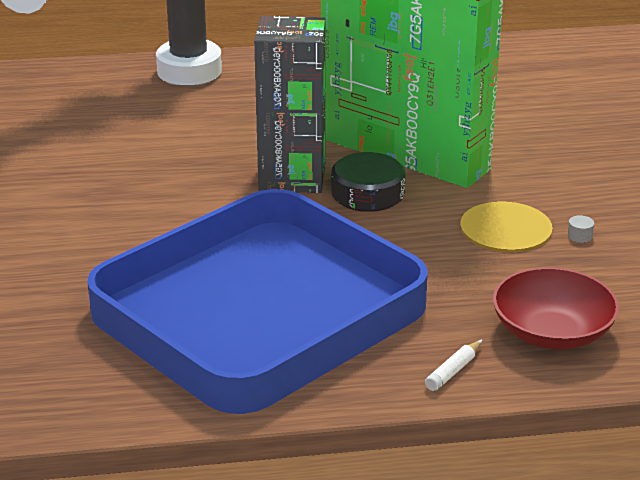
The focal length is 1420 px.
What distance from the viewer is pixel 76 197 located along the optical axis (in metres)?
1.634

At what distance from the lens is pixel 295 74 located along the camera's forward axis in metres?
1.562

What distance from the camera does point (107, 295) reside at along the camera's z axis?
4.565ft

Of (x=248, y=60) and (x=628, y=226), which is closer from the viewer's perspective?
(x=628, y=226)

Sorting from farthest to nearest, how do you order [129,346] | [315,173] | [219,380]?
[315,173]
[129,346]
[219,380]

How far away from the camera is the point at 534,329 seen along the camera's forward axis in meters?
1.406

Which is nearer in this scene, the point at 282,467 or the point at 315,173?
the point at 315,173

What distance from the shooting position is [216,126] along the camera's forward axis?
178.3 cm

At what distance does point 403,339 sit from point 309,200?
22.4 centimetres

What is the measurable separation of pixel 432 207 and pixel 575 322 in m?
0.264

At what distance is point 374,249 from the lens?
1.486 m

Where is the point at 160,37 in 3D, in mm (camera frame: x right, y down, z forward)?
(-466, -592, 4148)

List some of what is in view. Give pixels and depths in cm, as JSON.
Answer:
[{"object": "box", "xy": [290, 102], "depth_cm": 158.1}, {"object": "can", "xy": [368, 181], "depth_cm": 159.4}]

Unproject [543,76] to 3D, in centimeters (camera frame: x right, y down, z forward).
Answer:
(30.0, -21.9, 190.4)

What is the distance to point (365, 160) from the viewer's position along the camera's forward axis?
5.366 feet

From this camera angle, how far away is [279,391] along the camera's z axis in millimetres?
1313

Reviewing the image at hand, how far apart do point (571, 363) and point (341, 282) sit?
0.258 meters

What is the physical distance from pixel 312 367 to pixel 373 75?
45.6 centimetres
